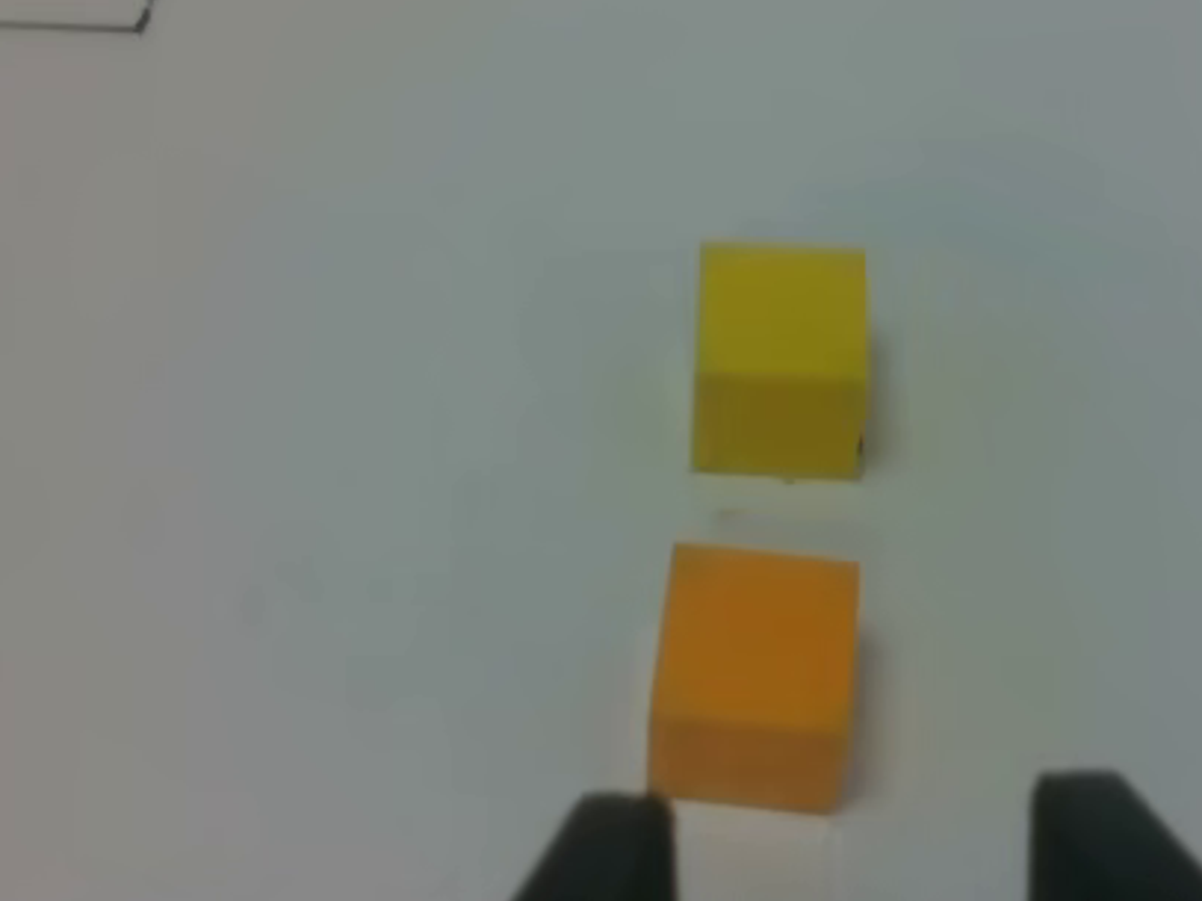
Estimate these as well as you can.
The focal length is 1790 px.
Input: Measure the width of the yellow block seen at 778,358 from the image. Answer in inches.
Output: 1.6
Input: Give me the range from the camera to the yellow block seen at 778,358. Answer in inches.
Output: 16.3
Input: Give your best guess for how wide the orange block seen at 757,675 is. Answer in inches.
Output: 1.6
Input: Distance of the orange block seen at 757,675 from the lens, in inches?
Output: 14.3
